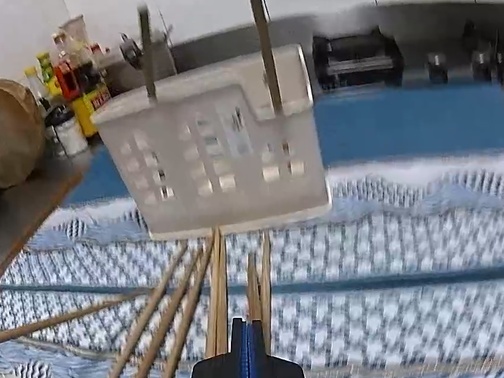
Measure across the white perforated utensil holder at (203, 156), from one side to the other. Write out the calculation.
Actual size ≈ 16.1 cm
Opposite edges: (194, 70), (232, 231)
Size in the image = √((232 - 194)² + (231 - 70)²) = 165 px
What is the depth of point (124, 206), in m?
0.465
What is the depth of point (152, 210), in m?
0.361
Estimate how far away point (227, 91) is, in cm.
26.7
